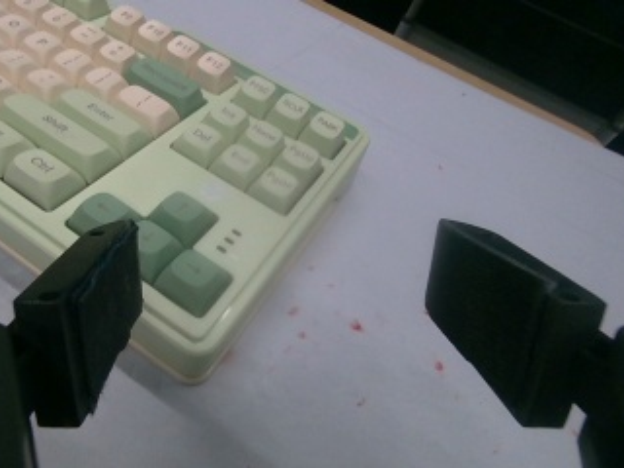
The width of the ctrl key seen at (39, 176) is 23mm.
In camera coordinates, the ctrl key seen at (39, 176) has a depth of 146mm.
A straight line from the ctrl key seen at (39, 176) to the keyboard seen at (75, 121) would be 37mm long.
